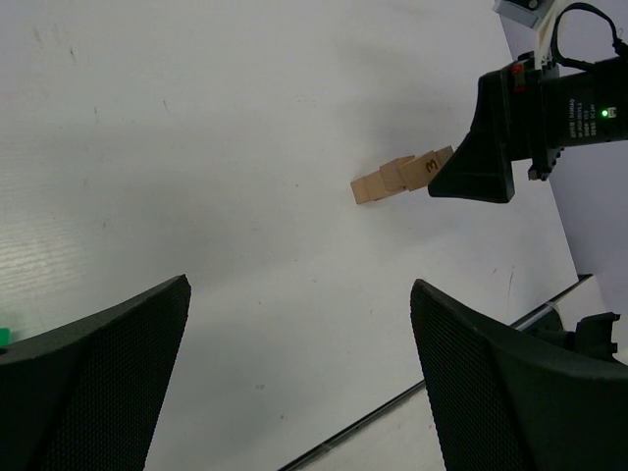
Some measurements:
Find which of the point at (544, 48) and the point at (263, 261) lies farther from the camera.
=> The point at (263, 261), I'd say.
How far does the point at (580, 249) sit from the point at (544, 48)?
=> approx 66.4 cm
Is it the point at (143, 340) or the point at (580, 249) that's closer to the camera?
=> The point at (143, 340) is closer.
